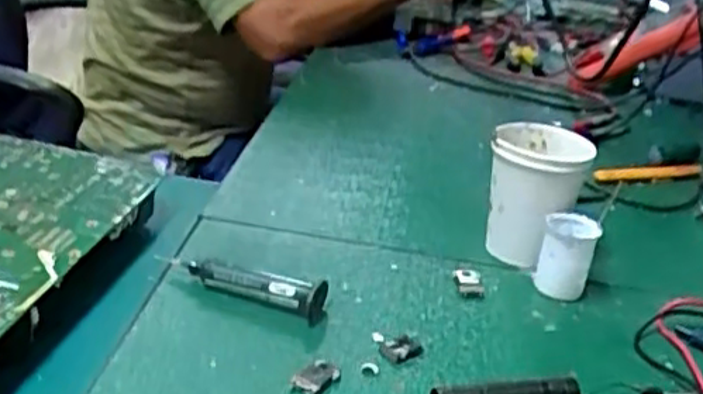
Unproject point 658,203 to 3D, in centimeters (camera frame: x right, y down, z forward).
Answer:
(28.1, 0.6, 76.9)

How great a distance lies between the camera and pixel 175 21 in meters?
1.113

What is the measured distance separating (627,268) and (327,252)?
232 mm

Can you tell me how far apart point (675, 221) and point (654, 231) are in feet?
0.109

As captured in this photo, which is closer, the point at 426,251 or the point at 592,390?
the point at 592,390

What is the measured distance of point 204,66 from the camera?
45.08 inches

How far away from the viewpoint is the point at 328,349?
0.485m

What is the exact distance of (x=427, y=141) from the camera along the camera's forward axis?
0.826 meters

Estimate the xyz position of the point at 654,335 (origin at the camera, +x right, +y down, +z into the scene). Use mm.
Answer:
(199, 91, 552)

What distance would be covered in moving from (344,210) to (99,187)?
18.8 centimetres

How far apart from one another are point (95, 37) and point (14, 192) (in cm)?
73.4

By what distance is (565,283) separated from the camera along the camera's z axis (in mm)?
583

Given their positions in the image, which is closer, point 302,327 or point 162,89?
point 302,327

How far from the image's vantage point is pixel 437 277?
0.588m

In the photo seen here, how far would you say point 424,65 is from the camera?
3.446 feet

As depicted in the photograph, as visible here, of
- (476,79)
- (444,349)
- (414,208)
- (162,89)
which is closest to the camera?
(444,349)

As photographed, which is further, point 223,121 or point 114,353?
point 223,121

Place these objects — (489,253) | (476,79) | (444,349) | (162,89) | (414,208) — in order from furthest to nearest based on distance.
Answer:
(162,89) > (476,79) > (414,208) > (489,253) > (444,349)

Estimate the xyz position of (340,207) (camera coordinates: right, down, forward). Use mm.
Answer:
(-9, 8, 666)

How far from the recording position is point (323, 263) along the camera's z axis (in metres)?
0.587

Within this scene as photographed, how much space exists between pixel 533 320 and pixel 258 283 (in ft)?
0.606

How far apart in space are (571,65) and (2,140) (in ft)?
2.383

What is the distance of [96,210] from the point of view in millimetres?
557
